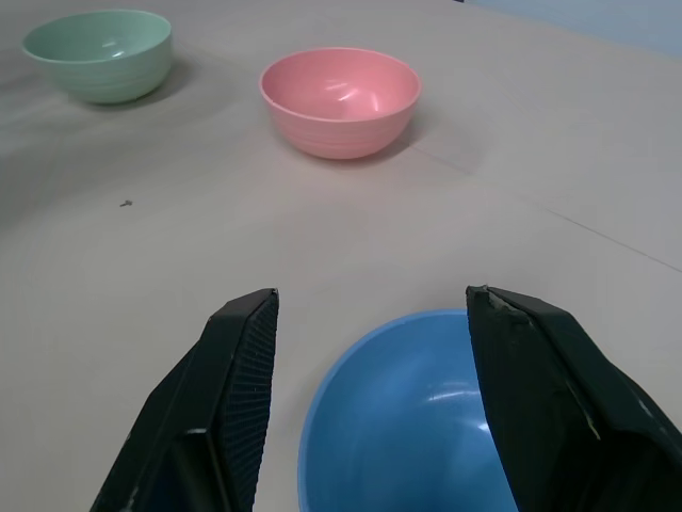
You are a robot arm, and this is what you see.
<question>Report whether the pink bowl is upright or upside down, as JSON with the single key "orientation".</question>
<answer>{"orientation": "upright"}</answer>
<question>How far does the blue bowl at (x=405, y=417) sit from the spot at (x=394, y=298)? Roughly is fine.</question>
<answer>Estimated: 9 cm.</answer>
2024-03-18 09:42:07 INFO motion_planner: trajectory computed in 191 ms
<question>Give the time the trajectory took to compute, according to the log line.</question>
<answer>191 ms</answer>
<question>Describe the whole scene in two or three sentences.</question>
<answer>Three bowls, one pale green, one pink and one blue, sit on a plain, light-coloured surface. The blue bowl is closest to the camera, partly hidden by one of the two dark gripper fingers that reach in from the bottom of the view. The other two bowls are further back.</answer>
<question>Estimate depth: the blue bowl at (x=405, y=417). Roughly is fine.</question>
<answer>About 20 cm.</answer>
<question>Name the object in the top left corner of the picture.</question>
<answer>It is a pale green bowl.</answer>
